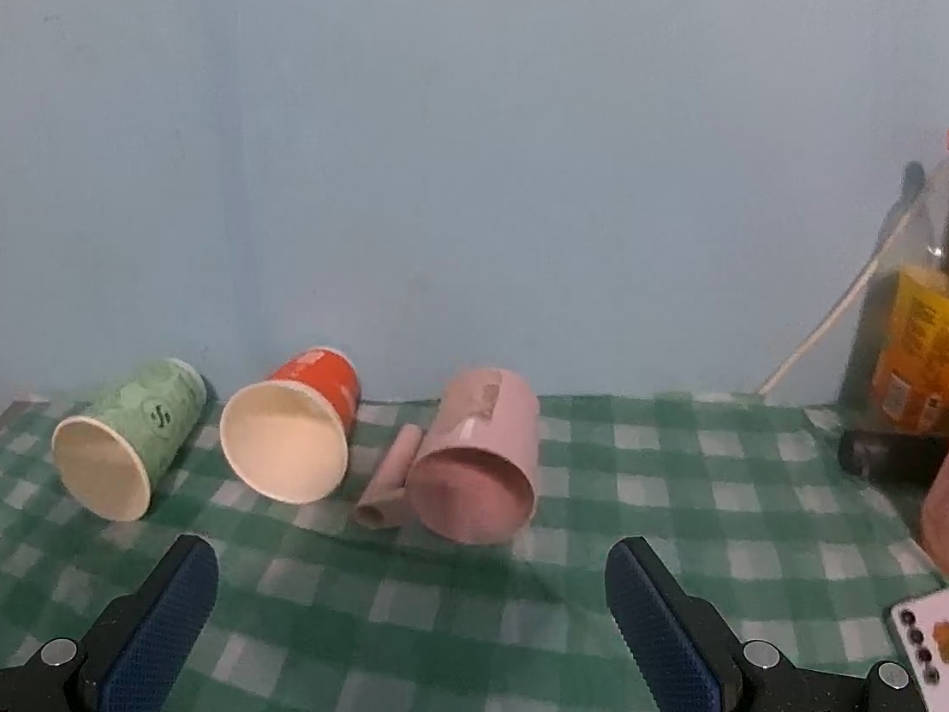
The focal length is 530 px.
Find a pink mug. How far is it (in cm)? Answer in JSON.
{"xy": [465, 479], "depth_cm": 33.9}
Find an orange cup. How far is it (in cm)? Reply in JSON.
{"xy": [284, 428], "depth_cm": 36.9}
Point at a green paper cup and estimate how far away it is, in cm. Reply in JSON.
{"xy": [141, 444], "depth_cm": 32.3}
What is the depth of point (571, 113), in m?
0.303
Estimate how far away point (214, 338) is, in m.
0.439
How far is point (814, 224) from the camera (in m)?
0.305
